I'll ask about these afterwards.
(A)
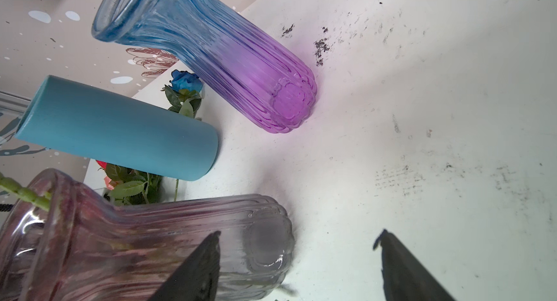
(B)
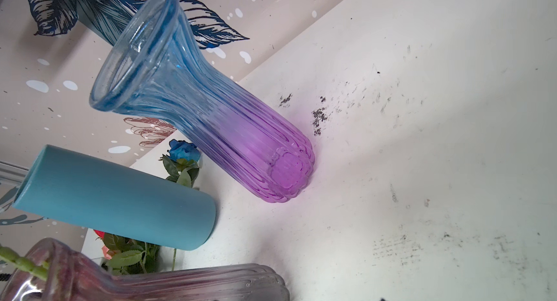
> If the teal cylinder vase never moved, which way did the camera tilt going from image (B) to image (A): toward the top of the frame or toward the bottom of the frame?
Toward the bottom of the frame.
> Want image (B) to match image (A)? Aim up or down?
Down.
